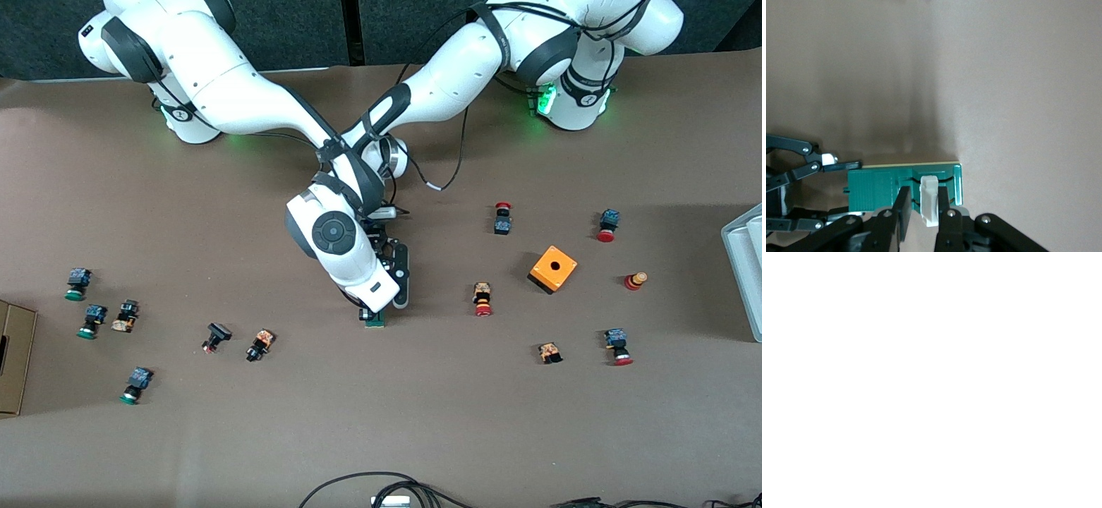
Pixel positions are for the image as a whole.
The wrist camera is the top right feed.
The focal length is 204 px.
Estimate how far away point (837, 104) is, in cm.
23.6
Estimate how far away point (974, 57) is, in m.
0.24
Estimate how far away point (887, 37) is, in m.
0.24
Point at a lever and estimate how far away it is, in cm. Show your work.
Position in the image: (929, 203)
Opposite edges: (928, 175), (928, 227)
Apparent span = 227 - 175 = 52 px
Actual span ≈ 3.5 cm
Distance from the camera = focal length · actual span / apparent span = 204 · 3.5 / 52 = 13.7 cm
